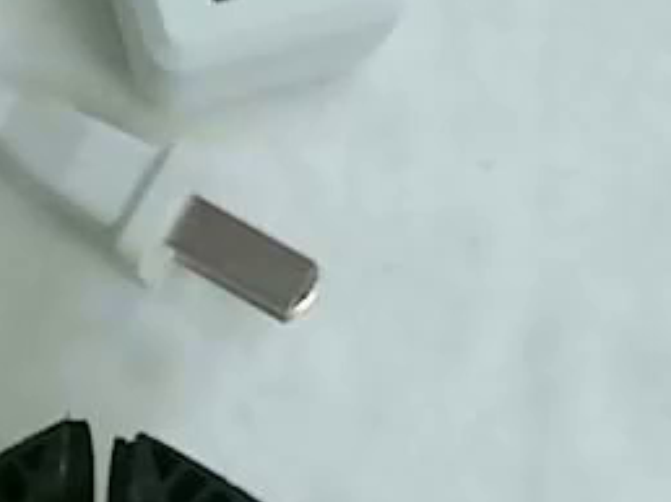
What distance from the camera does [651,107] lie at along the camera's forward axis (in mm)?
151

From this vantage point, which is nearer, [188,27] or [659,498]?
[188,27]

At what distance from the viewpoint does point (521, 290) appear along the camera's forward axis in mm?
145

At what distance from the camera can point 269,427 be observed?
13.7cm

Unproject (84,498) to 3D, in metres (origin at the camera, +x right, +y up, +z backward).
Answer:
(-0.027, -0.026, -0.122)

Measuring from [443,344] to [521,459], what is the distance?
0.053 ft

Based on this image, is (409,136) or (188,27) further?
(409,136)

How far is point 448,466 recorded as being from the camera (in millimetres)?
140

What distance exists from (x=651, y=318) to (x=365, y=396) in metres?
0.036

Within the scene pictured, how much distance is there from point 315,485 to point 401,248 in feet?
0.099

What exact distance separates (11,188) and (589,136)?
70mm

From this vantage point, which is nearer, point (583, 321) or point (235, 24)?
point (235, 24)

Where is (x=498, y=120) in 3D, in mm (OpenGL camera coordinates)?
(19, 16, -148)

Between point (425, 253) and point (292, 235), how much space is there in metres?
0.016

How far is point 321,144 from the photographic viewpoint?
0.144 metres

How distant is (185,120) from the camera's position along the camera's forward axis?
0.463ft

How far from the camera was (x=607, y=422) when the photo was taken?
0.145m

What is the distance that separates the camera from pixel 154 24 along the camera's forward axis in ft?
0.408

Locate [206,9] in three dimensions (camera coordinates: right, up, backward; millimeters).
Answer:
(-14, 25, -124)

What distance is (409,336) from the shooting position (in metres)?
0.142

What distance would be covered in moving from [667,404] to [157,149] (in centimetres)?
6.8
